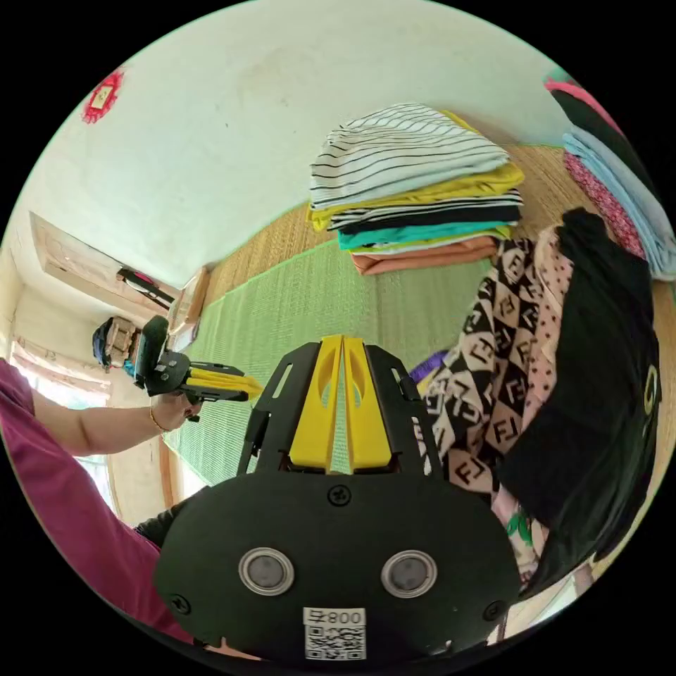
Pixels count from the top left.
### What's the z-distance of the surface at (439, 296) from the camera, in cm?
36.0 cm.

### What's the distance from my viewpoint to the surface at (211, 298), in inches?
37.7 in.

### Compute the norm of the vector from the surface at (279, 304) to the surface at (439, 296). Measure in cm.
46.5 cm.

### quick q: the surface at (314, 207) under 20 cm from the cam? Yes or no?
No.

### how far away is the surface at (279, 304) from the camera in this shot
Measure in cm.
60.6 cm.

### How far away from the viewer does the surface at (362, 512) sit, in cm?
4.0 cm.

